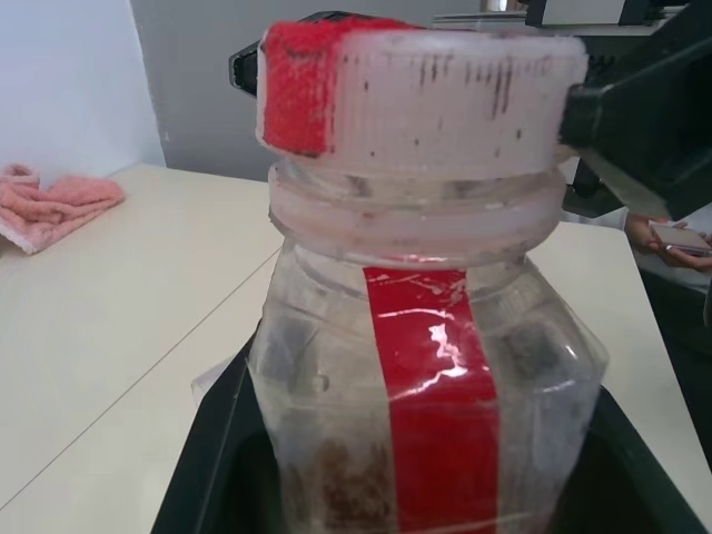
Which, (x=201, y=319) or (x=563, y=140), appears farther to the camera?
(x=201, y=319)

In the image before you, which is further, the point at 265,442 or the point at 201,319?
the point at 201,319

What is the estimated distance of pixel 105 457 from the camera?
279 mm

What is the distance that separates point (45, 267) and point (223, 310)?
23.4 centimetres

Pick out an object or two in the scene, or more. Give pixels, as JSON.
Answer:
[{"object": "vertical red label strip", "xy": [432, 388]}, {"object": "phone", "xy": [669, 235]}]

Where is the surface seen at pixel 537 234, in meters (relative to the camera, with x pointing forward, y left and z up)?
(0.063, -0.026, 0.005)

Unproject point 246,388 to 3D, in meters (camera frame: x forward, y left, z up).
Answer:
(0.066, 0.016, -0.018)

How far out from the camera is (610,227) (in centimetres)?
62.9

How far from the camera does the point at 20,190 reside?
0.513 m

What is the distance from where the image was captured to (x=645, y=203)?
0.067 m

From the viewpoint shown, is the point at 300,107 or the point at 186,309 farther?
the point at 186,309

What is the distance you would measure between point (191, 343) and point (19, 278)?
24.0cm

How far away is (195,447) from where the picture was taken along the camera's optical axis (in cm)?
6.0

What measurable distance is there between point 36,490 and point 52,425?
5.0cm

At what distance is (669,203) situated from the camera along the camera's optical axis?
0.064m

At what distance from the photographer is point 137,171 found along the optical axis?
75.9 cm

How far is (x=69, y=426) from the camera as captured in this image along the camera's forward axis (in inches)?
11.78

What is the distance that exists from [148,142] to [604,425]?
0.886 metres
